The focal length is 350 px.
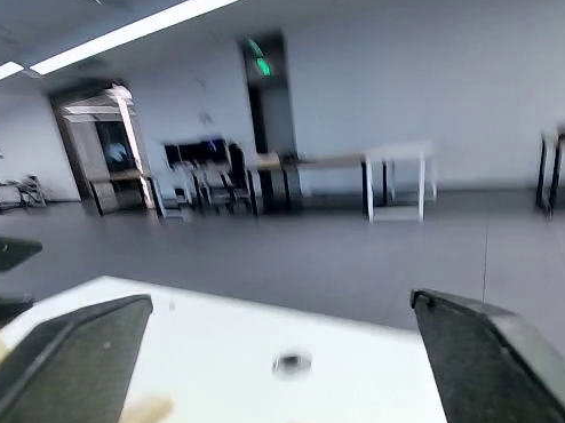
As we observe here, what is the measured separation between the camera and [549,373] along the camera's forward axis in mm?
52

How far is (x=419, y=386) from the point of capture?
1.114 ft

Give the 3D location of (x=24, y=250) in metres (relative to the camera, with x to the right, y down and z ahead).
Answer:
(-0.183, 0.029, 0.251)

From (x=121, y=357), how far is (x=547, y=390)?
0.281 ft

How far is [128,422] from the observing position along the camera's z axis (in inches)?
13.59

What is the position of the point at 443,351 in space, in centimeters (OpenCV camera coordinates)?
(3.9, 3.4, 7.9)

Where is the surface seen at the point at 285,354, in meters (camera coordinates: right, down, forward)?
(0.003, 0.184, 0.424)

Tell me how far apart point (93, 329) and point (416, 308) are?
0.273 ft

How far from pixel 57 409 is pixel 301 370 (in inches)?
14.73

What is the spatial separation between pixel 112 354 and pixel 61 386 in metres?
0.017

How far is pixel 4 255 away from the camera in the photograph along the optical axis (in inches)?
9.50

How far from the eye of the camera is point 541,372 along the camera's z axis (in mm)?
53

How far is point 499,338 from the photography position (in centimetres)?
6.1

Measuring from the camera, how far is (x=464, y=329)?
2.81 inches

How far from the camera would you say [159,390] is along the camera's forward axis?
0.392m

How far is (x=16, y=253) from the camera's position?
24.7 centimetres
